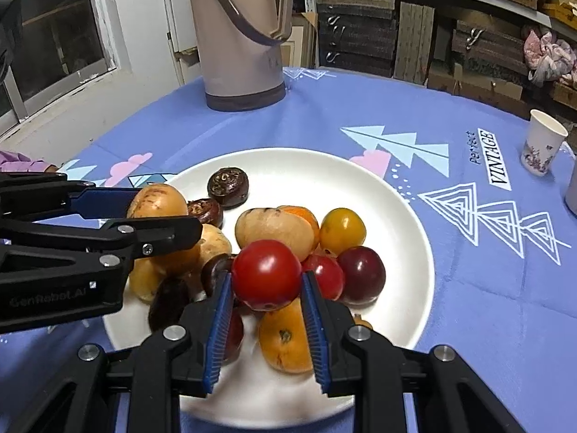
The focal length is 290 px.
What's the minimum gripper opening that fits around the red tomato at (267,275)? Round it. Just about 0.03 meters.
